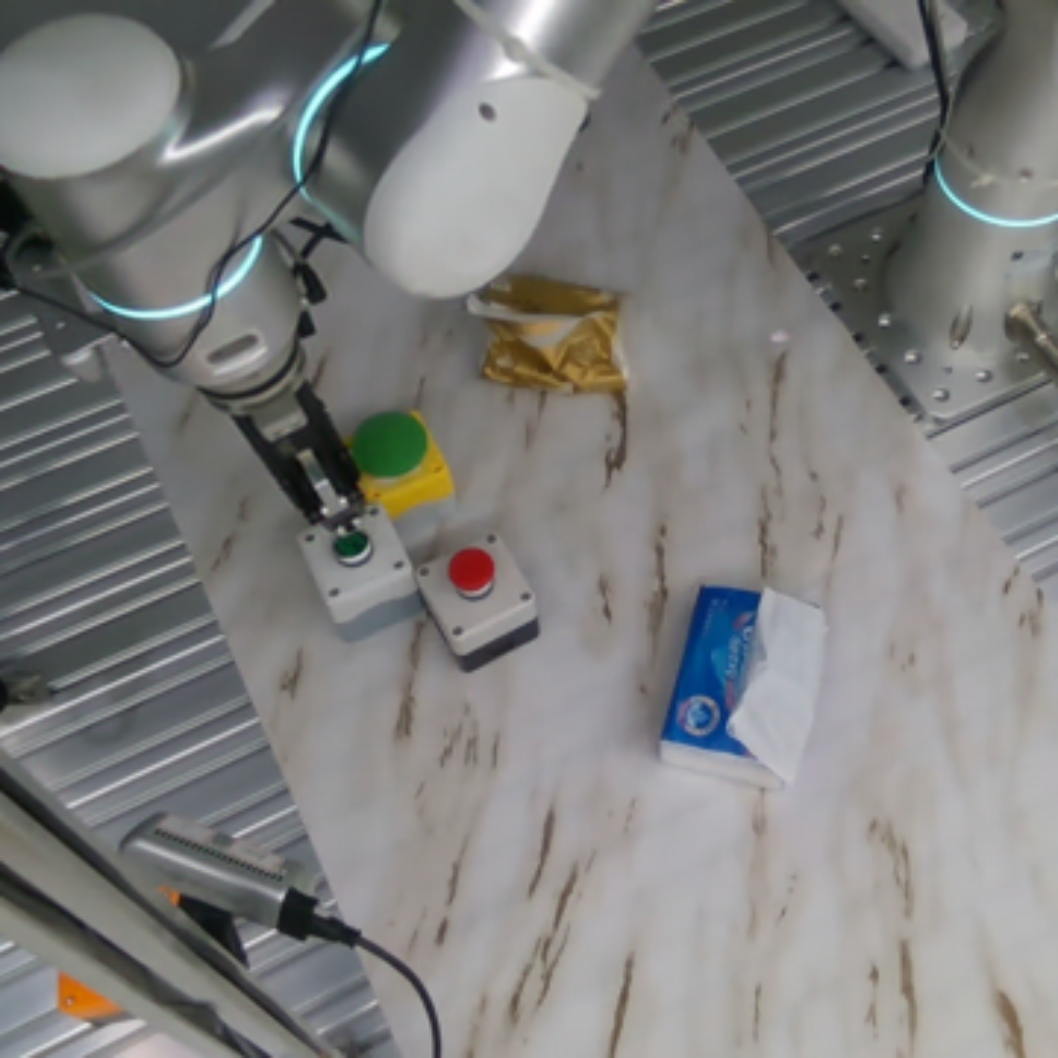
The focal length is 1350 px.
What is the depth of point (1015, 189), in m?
1.057
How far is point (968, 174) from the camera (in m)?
1.069
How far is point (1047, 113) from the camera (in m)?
0.987
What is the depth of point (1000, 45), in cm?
97.5
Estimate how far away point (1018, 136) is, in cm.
101.3
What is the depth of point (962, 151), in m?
1.059
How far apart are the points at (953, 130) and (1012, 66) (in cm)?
9.2
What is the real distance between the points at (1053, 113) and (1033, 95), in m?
0.022
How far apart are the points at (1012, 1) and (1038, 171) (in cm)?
14.7
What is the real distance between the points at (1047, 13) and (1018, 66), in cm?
6.2
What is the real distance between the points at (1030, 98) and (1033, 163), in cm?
6.2
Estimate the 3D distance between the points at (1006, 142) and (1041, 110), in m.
0.042
